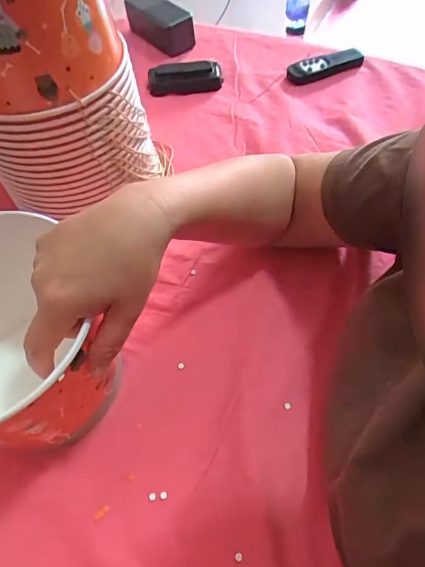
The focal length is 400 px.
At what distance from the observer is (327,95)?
575 mm

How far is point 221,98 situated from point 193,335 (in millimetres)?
385

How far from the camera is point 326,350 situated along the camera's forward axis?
0.362 m

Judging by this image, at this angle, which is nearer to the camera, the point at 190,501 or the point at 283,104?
the point at 190,501

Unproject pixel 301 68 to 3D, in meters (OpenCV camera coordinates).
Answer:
(0.135, -0.324, 0.609)

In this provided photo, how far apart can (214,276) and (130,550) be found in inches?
9.77

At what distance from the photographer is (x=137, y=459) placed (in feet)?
1.097

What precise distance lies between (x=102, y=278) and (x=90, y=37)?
0.201m

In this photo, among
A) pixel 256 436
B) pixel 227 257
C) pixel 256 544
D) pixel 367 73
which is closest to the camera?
pixel 256 544

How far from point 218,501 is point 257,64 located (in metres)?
0.621

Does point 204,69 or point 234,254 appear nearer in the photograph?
point 234,254

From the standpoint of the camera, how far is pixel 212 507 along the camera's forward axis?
0.313 metres

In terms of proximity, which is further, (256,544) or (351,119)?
(351,119)

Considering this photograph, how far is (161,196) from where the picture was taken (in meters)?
0.266

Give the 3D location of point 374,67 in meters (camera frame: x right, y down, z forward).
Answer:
(0.243, -0.324, 0.605)

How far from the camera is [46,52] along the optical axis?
29.3 cm

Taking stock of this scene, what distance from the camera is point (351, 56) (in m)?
0.615

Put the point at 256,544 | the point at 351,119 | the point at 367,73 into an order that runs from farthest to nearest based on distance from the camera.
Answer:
the point at 367,73, the point at 351,119, the point at 256,544

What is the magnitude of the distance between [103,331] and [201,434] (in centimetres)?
14.3

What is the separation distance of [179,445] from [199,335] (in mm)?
100

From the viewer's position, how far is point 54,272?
9.45 inches

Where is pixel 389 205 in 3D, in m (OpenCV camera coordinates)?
(0.141, -0.062, 0.322)

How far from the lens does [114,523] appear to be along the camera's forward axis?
30.8 centimetres
